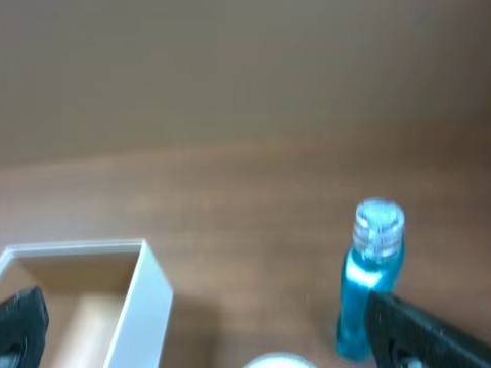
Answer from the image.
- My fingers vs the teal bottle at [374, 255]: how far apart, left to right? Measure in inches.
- 4.5 in right.
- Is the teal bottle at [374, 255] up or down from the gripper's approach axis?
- It's down.
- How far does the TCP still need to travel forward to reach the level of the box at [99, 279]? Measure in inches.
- Close to 10.2 in.
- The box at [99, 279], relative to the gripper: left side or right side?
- From what I can see, left.
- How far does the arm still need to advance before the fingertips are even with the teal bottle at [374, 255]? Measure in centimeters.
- The teal bottle at [374, 255] is 12.3 cm ahead.
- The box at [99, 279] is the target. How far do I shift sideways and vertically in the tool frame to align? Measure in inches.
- Shift 5.8 in left and 8.5 in down.
